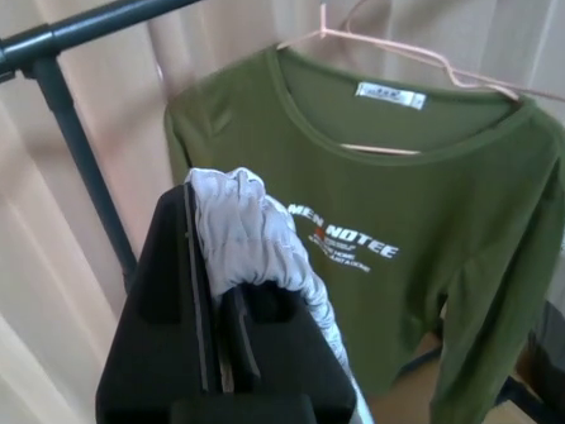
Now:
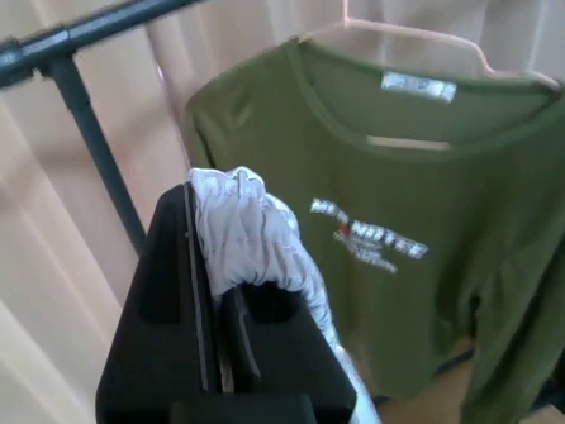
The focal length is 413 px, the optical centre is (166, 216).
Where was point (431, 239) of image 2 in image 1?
[401, 240]
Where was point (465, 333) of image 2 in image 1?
[431, 330]
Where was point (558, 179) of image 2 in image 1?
[517, 184]
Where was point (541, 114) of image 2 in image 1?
[502, 123]
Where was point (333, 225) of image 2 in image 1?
[309, 228]
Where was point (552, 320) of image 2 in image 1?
[514, 318]
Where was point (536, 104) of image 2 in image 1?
[498, 113]
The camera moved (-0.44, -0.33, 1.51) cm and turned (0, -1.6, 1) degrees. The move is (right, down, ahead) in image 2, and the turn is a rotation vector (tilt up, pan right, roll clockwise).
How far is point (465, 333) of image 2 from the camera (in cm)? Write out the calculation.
Same point in image 1: (431, 330)
Lens distortion: too large to triangulate
Estimated depth ~ 52.6 cm
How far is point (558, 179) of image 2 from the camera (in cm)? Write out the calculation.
Same point in image 1: (517, 184)
Lens distortion: too large to triangulate
Estimated depth ~ 34.8 cm
